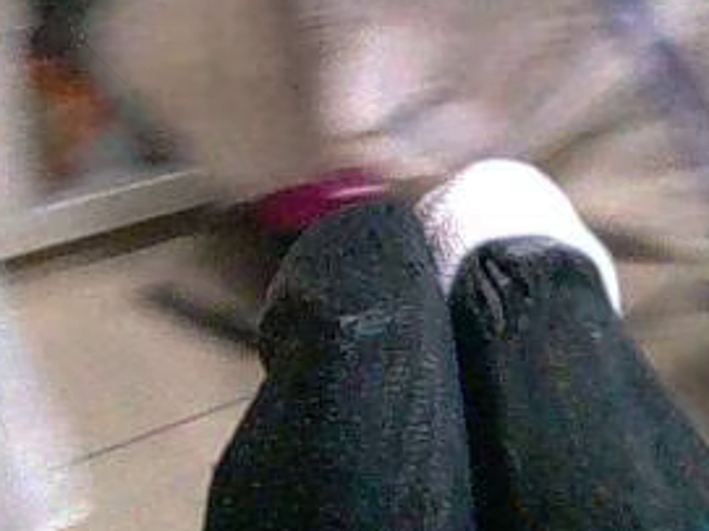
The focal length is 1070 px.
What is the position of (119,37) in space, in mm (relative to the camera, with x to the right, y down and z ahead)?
(-189, -182, 839)

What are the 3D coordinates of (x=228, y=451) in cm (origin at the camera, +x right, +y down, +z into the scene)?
(-0.9, 1.3, 7.4)

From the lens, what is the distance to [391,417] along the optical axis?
66 mm

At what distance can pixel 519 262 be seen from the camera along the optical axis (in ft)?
0.262

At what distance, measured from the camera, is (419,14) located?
2.407ft

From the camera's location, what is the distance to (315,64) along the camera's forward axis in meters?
0.718

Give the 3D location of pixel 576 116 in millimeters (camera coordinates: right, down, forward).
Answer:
(142, -96, 682)

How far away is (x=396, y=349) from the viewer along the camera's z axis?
0.230 ft

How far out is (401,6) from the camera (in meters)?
0.719

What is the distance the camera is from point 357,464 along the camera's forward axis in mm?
64

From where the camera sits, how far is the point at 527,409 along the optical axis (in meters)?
0.069

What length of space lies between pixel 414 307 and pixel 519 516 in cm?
1.7

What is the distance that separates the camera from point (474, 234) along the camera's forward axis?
8.5cm
